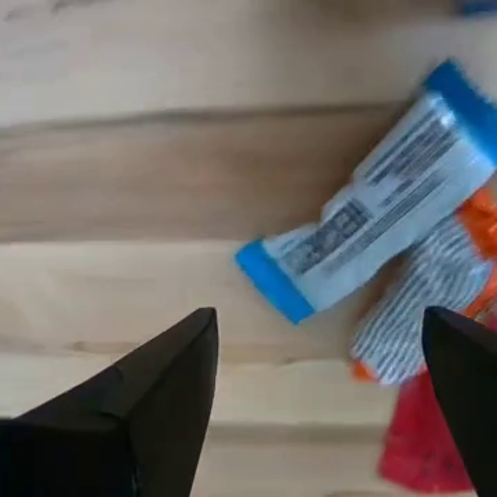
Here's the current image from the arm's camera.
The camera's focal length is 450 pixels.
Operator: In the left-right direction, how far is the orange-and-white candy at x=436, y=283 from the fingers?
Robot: 35 millimetres to the right
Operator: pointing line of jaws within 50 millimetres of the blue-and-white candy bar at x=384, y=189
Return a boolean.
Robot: True
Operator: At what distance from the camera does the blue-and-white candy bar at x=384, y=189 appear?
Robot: About 126 millimetres
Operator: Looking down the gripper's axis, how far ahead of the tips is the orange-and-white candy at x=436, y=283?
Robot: About 28 millimetres
